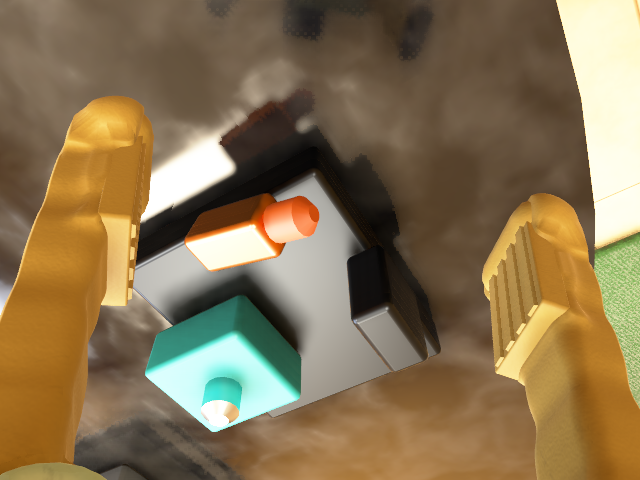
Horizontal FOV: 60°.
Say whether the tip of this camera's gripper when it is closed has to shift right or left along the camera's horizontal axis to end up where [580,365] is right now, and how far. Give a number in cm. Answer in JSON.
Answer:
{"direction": "right", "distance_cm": 4.2}

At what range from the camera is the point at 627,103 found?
3.419 feet

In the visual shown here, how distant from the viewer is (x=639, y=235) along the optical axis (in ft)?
3.951

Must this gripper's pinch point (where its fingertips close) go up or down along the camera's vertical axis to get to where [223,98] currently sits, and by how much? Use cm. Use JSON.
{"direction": "up", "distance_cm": 4.5}

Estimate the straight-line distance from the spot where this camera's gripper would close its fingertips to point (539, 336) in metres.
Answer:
0.056

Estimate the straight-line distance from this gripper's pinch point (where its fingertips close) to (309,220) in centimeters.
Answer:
4.5

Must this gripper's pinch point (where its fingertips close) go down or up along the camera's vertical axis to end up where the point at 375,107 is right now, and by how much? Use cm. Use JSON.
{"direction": "up", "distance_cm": 4.2}

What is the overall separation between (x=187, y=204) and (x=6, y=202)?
78mm

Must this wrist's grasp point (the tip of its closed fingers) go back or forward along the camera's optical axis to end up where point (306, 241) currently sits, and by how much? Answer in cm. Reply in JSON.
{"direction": "forward", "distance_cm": 9.1}

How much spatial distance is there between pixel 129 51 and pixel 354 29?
82mm

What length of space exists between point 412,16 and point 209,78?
0.253 ft

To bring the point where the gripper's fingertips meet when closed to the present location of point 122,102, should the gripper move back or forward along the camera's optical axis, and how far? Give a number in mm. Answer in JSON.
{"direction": "back", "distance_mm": 20}

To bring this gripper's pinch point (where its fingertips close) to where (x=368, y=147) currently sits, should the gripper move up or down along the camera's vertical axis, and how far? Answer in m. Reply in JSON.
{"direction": "up", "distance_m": 0.028}

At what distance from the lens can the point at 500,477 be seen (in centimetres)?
37.2

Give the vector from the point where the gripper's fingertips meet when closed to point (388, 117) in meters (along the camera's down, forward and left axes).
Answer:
(-0.039, 0.083, -0.024)

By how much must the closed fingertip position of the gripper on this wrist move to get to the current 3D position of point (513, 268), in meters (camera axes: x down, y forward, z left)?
(0.016, -0.011, -0.041)

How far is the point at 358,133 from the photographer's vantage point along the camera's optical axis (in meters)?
0.222

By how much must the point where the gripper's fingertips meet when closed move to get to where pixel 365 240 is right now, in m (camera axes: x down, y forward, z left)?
(0.010, 0.092, -0.016)

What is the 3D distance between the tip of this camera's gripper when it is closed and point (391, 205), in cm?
11.1

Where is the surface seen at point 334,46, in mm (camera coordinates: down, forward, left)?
(-70, 201, -5)
